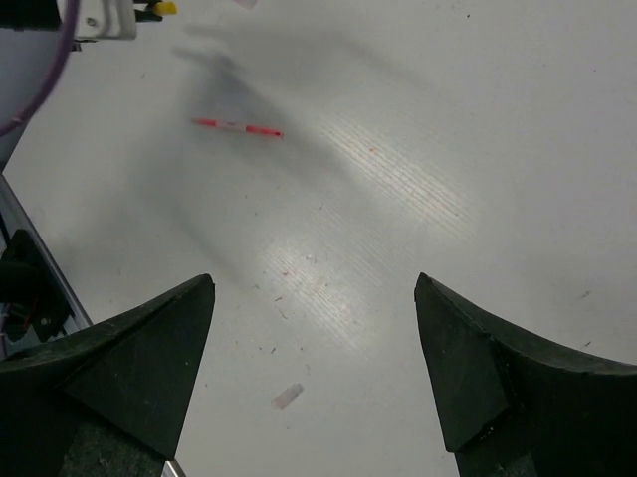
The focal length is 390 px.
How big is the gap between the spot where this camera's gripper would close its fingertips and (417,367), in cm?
22.0

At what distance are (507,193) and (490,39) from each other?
14.1 centimetres

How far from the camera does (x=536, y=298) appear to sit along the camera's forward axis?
0.299 metres

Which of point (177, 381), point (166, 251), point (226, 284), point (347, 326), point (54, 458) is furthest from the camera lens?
point (166, 251)

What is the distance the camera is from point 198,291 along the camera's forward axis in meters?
0.133

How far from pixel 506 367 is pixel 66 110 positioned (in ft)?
2.515

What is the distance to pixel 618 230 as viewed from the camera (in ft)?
0.923

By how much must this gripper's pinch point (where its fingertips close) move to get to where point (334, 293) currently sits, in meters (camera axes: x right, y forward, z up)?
(0.013, 0.226, -0.036)

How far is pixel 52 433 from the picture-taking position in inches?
2.55

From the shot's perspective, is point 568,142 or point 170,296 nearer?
point 170,296

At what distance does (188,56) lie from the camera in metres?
0.517

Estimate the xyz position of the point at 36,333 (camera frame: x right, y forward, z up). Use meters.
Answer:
(-0.424, 0.566, -0.141)

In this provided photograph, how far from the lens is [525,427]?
6.6 cm

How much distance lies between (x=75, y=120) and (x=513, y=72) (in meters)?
0.634

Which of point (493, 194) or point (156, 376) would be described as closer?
point (156, 376)

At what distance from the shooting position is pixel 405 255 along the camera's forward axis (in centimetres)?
34.9

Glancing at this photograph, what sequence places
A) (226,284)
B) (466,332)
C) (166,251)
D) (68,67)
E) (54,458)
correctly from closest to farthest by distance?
(54,458), (466,332), (226,284), (166,251), (68,67)

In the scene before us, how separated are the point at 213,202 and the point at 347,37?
0.235 metres

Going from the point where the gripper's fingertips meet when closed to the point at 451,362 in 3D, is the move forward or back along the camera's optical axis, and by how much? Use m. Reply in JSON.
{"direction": "back", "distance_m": 0.045}

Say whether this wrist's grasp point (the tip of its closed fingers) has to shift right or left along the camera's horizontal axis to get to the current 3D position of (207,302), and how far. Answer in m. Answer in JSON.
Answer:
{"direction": "left", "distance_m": 0.038}

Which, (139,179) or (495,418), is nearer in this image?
(495,418)

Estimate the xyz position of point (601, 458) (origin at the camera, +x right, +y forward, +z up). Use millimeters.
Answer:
(37, 52, -30)

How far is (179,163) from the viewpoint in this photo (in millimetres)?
497

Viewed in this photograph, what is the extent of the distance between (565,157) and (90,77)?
67.5 centimetres

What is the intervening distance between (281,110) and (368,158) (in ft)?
0.409

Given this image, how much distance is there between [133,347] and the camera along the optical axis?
0.294ft

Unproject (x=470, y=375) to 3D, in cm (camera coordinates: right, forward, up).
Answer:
(3.3, 9.0, -3.2)
